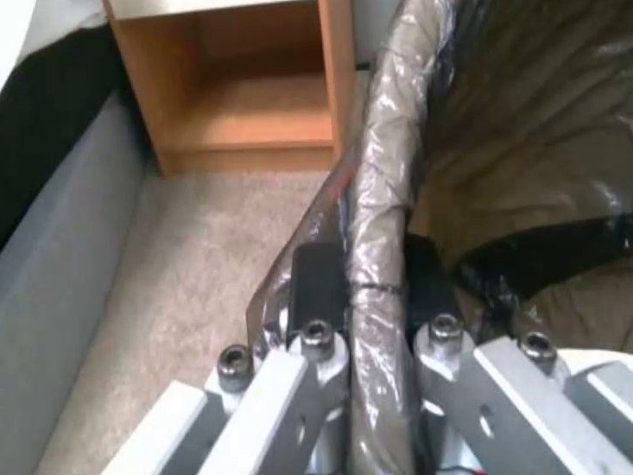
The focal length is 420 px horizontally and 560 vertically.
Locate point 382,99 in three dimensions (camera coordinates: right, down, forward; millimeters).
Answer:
(18, -28, 114)

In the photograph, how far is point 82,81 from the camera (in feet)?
2.28

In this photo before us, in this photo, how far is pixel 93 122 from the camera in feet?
2.34

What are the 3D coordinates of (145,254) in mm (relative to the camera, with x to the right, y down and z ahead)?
(-330, 24, 813)

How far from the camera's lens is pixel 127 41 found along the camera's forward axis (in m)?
0.77

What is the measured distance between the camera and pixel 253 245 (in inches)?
30.86

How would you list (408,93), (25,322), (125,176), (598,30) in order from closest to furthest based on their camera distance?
(408,93)
(598,30)
(25,322)
(125,176)

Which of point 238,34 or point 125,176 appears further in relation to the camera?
point 238,34

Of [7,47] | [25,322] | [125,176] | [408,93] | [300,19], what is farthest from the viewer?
[300,19]

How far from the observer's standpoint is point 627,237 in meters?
0.22

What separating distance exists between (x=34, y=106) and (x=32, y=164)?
62mm

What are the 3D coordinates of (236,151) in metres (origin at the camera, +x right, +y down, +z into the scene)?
(-0.174, -0.139, 0.904)

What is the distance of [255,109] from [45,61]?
41.9cm

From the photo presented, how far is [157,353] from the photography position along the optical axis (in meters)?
0.68

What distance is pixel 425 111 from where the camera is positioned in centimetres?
11.4

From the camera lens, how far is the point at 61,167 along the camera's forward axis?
2.123ft

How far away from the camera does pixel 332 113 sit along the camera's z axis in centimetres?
79.9

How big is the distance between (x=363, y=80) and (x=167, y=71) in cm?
46.1

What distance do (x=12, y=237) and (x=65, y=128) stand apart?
6.35 inches

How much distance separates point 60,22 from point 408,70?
27.68 inches

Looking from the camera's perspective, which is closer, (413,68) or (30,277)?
(413,68)

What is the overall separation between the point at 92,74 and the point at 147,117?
13.1 centimetres

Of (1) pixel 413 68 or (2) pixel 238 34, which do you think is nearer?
(1) pixel 413 68
